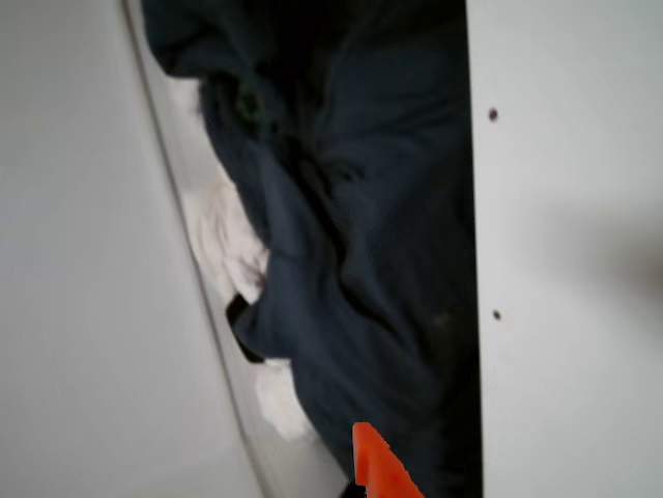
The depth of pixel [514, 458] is 0.307m.
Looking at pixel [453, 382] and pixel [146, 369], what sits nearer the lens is pixel [453, 382].
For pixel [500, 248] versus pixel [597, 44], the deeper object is pixel [500, 248].
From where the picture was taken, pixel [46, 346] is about 0.931m away.
